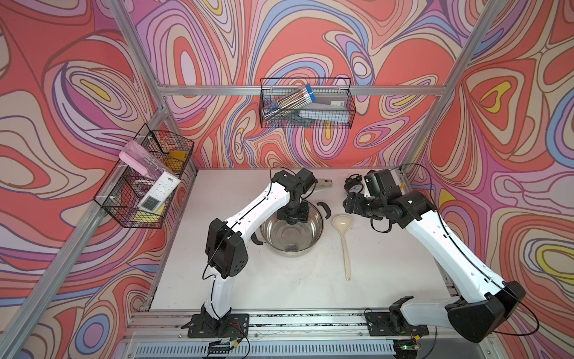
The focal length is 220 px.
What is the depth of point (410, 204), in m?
0.494
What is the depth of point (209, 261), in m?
0.543
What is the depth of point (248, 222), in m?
0.518
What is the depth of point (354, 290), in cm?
82.4
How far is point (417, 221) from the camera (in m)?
0.474
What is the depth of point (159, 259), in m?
0.947
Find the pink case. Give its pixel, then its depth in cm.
(149, 163), 73.4 cm
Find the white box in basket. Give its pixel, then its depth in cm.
(331, 107), 90.0 cm
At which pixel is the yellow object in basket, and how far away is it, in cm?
(175, 160), 79.0 cm
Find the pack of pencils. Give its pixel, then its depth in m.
(305, 96), 0.790 m
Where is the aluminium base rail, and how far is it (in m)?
(292, 333), 0.737 m
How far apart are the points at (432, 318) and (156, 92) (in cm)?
119.5
